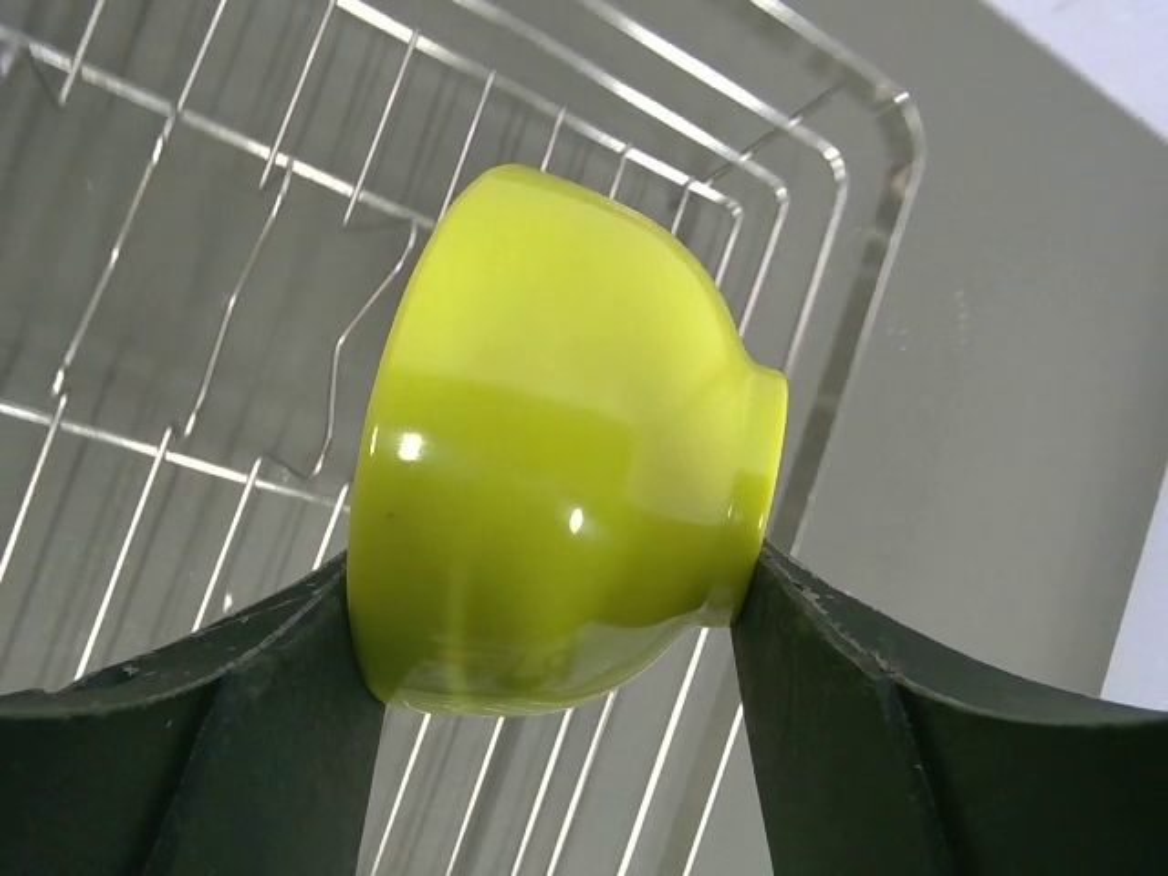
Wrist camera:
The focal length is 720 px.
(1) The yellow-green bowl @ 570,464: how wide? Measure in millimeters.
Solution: 65 mm
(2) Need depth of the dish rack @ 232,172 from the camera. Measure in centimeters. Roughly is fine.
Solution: 26 cm
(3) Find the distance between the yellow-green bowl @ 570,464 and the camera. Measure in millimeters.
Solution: 101 mm
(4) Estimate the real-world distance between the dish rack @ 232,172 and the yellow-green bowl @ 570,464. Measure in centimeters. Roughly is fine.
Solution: 23 cm
